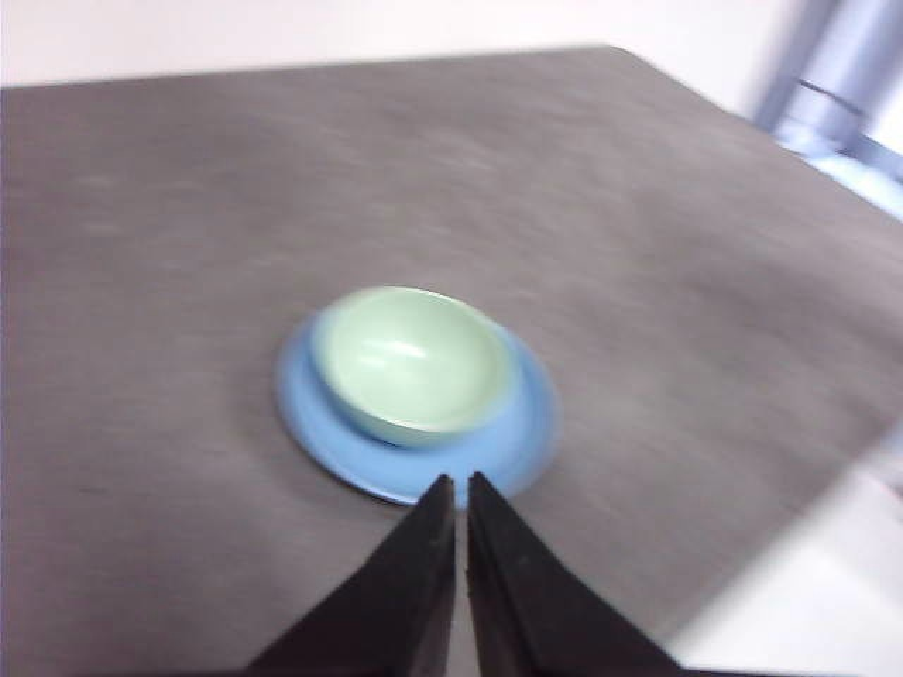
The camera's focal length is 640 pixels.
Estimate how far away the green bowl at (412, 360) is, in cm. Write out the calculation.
Physical size ≈ 13.3 cm
Edge pixels: (337, 398), (490, 322)
Size in pixels = √((490 − 337)² + (398 − 322)²) = 171 px
Depth = focal length × physical size ÷ size in pixels = 640 × 13.3 ÷ 171 = 49.8 cm
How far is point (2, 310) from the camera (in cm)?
48.1
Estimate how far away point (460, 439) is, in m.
0.47
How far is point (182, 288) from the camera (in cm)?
53.6
